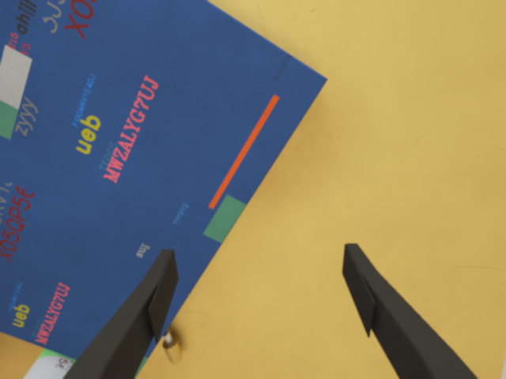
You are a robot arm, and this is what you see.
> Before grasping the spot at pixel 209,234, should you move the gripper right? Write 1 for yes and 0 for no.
0
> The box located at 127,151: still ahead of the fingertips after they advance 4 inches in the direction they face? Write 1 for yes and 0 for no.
0
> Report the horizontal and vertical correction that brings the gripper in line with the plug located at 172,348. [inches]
2.6 left, 5.1 down
